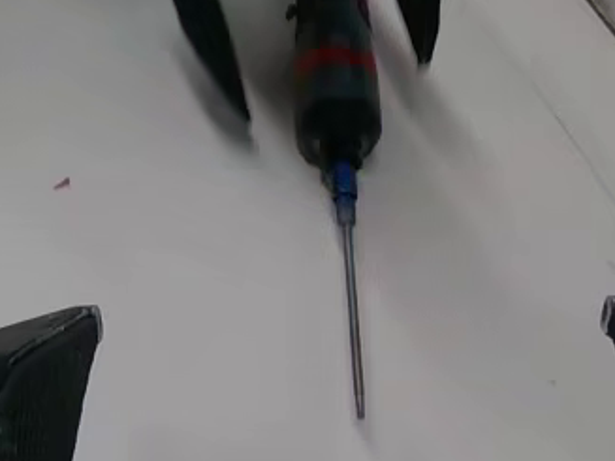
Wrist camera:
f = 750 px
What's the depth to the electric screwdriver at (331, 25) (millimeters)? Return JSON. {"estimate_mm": 296}
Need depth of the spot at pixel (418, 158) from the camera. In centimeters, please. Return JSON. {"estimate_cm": 31.7}
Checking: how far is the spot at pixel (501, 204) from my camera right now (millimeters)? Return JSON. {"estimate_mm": 316}
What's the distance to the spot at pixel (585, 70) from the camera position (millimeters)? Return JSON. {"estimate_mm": 379}
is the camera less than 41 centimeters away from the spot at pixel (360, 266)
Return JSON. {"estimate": true}
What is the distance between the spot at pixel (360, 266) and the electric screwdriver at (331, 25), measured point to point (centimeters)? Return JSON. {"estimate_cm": 9.6}
